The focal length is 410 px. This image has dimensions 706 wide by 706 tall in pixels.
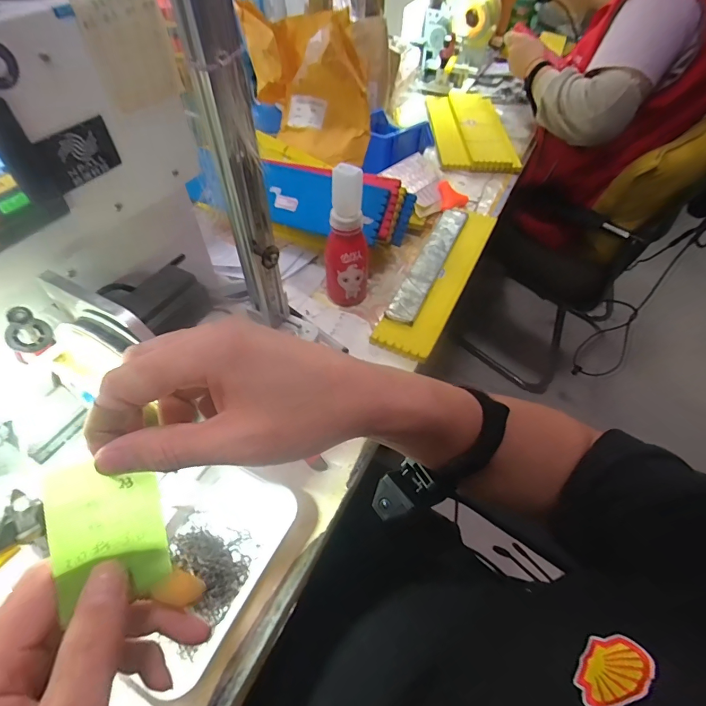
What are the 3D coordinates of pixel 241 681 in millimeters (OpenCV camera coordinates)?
(-87, 258, 320)

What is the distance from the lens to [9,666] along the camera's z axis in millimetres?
163

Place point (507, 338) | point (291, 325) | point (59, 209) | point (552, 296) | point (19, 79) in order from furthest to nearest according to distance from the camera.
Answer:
point (507, 338) > point (552, 296) > point (291, 325) > point (59, 209) > point (19, 79)

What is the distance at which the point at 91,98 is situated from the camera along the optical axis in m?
0.303

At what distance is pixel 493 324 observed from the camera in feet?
3.971

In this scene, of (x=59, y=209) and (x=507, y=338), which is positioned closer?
(x=59, y=209)

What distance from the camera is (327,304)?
0.559m

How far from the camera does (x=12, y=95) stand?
0.261m

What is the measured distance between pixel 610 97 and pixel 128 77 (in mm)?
625

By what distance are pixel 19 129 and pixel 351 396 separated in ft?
0.934

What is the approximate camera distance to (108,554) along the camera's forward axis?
20.0 cm

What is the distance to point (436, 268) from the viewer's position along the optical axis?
56.4cm

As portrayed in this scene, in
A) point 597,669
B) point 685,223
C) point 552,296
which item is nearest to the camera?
point 597,669

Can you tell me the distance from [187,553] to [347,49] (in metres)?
0.645

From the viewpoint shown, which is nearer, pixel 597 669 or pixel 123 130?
pixel 597 669

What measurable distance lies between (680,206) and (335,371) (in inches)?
26.31

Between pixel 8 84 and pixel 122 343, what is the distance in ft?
0.581

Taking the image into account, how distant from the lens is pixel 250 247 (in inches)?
15.95

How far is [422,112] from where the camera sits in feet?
2.680

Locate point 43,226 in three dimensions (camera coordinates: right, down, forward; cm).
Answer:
(-23.2, -9.5, 30.5)

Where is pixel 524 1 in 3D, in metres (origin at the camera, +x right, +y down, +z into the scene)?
(0.361, -0.742, 0.857)

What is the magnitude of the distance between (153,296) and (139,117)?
0.520 ft

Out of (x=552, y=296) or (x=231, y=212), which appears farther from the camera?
(x=552, y=296)
